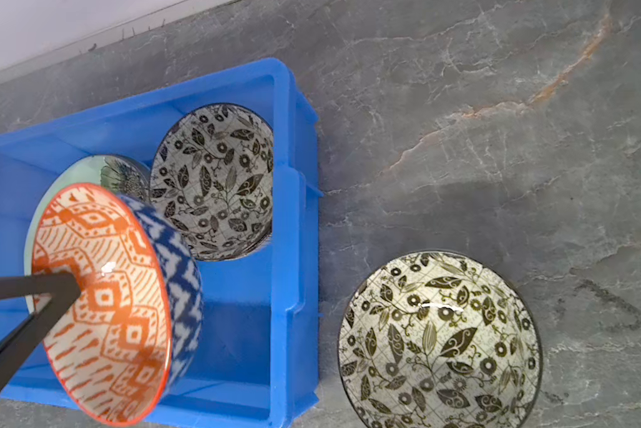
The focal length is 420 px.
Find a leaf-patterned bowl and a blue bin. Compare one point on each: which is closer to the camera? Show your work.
Leaf-patterned bowl: at (440, 353), depth ≈ 29.6 cm
Blue bin: at (128, 127), depth ≈ 38.6 cm
Comparison: 29.6 < 38.6
Answer: leaf-patterned bowl
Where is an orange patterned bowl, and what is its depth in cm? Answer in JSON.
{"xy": [120, 346], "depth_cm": 26.0}
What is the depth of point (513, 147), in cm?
31.4
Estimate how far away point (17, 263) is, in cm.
46.6
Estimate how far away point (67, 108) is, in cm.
54.9
